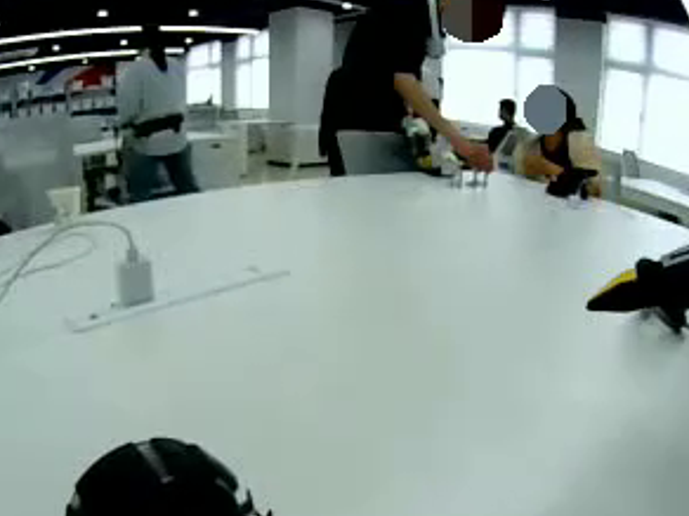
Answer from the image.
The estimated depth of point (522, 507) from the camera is 29.3 centimeters.
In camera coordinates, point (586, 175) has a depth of 161.6 centimeters.
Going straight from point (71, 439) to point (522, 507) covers 34.2 centimeters.
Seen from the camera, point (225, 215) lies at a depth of 102.8 centimeters.
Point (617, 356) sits 51.9 centimeters from the camera.
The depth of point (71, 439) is 32.7 centimeters.
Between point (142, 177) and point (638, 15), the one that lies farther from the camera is point (638, 15).
